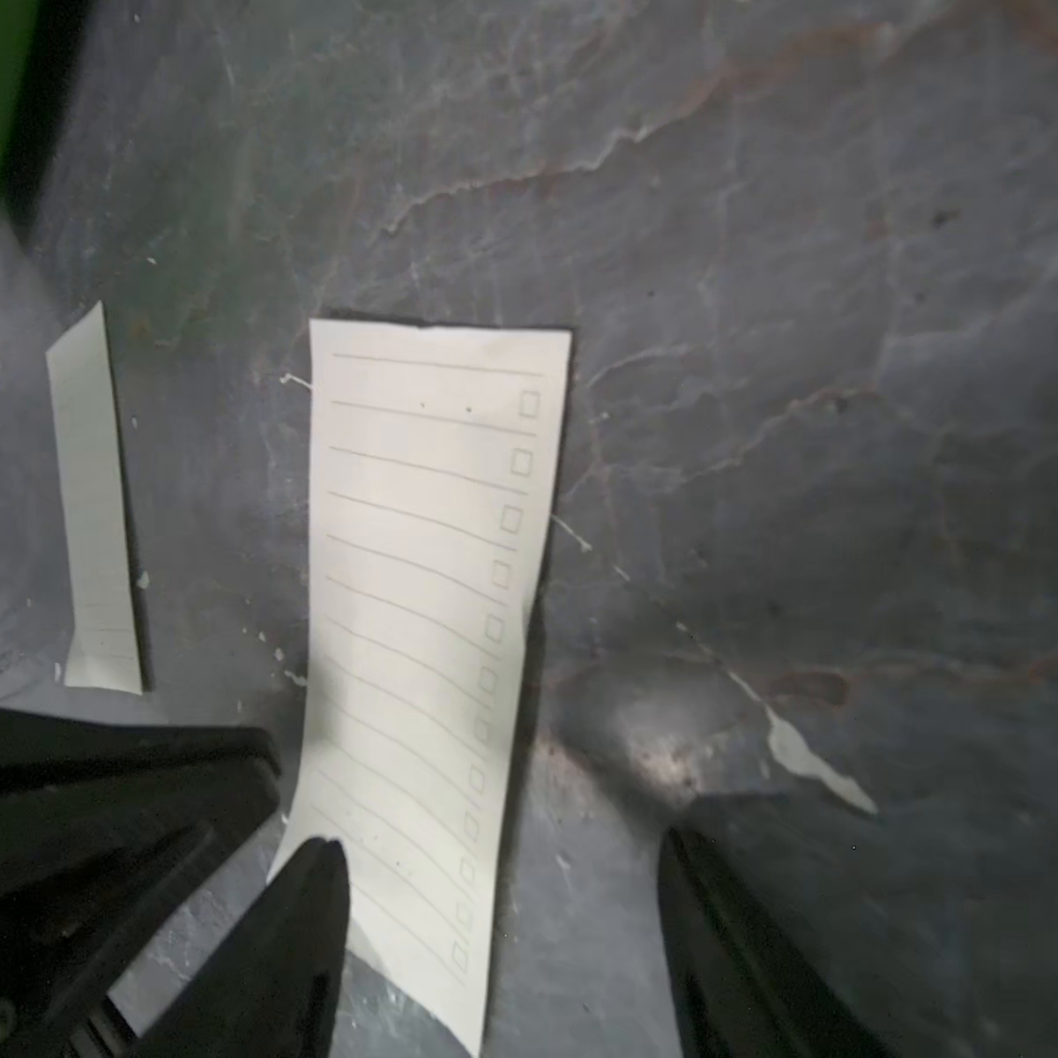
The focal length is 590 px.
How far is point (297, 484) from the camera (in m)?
0.154
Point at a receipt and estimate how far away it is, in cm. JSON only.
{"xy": [435, 420], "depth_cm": 12.3}
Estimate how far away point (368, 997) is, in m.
0.149
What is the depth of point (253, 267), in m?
0.161
